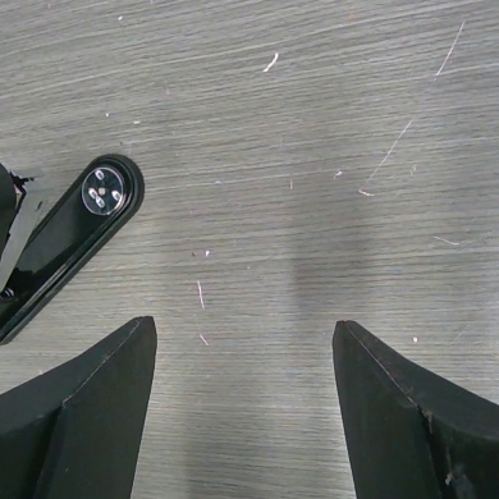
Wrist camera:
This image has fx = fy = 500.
Only counting the approach direction, the stapler is forward of the fingertip plane by 0.097 meters.
Laterally, the stapler lies away from the gripper tips by 0.132 meters to the left.
